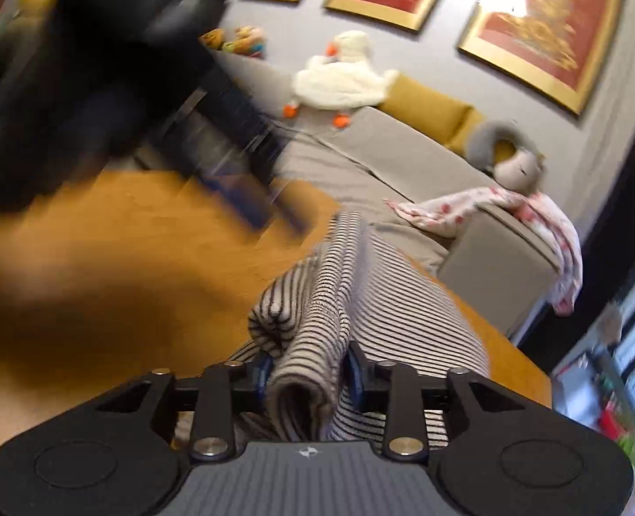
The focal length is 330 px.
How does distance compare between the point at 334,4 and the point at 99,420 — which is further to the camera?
the point at 334,4

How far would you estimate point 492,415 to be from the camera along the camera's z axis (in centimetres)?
6.1

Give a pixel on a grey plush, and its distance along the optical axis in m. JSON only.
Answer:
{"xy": [513, 157], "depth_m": 1.118}

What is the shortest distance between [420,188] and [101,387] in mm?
1313

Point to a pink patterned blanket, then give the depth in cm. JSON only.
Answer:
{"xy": [536, 215], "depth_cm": 68.1}

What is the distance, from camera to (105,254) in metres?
0.211

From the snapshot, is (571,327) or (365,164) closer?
(571,327)

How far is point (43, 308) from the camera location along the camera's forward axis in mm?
147

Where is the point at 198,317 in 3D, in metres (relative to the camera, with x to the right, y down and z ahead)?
(-0.079, 0.039, 0.207)

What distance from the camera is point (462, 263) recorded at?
2.272 feet

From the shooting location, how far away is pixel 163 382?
0.258 feet

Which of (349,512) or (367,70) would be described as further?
(367,70)

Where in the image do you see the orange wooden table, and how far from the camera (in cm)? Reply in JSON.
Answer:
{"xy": [81, 246], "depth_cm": 20.5}

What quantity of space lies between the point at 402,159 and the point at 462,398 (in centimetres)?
136.6

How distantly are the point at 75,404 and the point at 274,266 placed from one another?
0.210 meters

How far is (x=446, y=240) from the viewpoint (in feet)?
3.002

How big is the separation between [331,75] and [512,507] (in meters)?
1.718

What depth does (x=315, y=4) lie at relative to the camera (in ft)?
5.383

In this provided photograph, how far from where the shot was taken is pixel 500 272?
0.641 meters

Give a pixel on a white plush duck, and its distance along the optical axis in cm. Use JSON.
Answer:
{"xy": [343, 76], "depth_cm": 147.0}

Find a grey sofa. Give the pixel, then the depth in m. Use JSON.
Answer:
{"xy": [393, 157], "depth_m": 1.339}

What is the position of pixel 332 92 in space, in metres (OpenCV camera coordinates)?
(0.074, -0.781, 1.417)

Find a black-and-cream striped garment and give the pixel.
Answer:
(340, 299)
